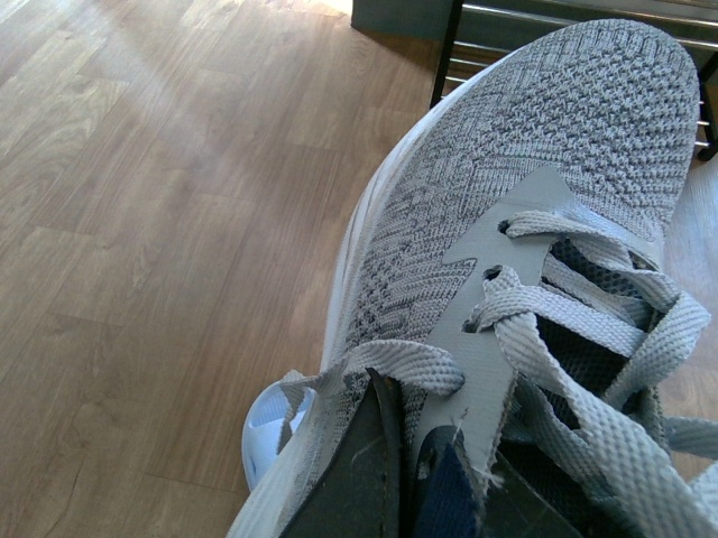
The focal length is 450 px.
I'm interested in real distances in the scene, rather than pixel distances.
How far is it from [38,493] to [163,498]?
0.442 ft

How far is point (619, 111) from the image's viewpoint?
0.406 ft

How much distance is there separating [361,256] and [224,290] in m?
0.52

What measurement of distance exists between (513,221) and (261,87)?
0.85 meters

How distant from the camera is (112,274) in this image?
62.0 centimetres

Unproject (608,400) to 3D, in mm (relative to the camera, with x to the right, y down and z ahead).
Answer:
(48, 24, 86)

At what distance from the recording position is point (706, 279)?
650mm

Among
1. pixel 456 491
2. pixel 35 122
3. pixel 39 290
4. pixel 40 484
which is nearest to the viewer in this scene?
pixel 456 491

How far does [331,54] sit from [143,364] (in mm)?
704

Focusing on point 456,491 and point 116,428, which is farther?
point 116,428

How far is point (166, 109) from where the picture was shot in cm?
80.7

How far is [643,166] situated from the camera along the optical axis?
4.83 inches

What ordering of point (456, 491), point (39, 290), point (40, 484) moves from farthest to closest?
point (39, 290), point (40, 484), point (456, 491)

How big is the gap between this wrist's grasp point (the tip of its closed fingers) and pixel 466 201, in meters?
0.05

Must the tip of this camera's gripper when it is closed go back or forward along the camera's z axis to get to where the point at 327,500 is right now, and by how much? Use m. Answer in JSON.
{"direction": "back", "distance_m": 0.042}

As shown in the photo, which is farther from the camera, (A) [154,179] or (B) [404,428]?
(A) [154,179]

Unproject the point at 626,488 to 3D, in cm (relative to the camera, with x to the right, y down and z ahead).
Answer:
(4.0, 3.2, 6.6)

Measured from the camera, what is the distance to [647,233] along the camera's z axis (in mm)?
116

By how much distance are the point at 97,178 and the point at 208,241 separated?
23.4 cm

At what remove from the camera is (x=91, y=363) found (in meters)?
0.55

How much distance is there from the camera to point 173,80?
854 millimetres

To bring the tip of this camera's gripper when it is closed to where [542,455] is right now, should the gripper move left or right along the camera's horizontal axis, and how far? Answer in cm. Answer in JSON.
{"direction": "right", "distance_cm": 2.8}

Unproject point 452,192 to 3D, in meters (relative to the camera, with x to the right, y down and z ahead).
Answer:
(0.025, -0.022, 0.118)

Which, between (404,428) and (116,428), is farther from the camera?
(116,428)

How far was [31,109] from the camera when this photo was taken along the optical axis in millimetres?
795

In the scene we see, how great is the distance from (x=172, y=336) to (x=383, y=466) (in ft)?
1.86

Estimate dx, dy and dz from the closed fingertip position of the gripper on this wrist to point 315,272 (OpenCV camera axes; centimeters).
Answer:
(-6.9, -2.5, 52.6)
